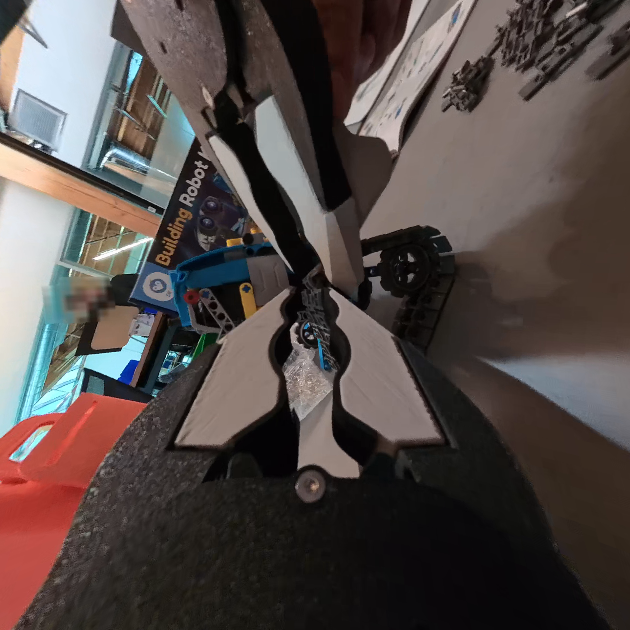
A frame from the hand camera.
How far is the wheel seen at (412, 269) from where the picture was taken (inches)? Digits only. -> 6.7
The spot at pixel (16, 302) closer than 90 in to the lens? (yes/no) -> no
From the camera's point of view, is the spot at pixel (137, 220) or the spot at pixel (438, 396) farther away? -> spot at pixel (137, 220)
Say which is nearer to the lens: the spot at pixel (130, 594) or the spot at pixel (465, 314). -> spot at pixel (130, 594)
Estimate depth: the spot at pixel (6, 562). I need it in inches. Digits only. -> 12.8
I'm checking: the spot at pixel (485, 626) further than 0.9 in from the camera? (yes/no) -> yes
